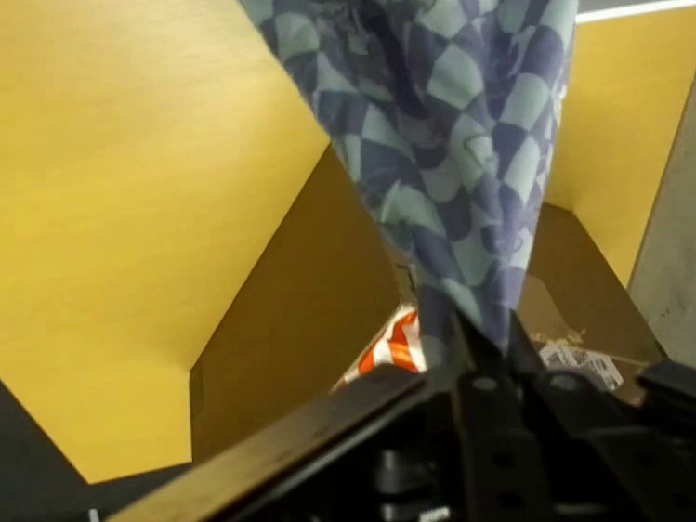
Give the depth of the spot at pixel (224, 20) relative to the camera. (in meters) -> I'd estimate 0.631 m.
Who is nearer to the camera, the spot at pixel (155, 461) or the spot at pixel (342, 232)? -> The spot at pixel (342, 232) is closest.
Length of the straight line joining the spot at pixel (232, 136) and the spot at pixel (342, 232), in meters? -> It comes to 0.162 m.
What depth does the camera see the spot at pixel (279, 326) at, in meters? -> It's 0.748 m away.
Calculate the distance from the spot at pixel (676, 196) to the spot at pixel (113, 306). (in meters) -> Roughly 0.713 m.
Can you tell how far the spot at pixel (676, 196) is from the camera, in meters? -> 0.840 m or so.
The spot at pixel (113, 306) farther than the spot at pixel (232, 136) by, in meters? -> About 0.140 m further away.
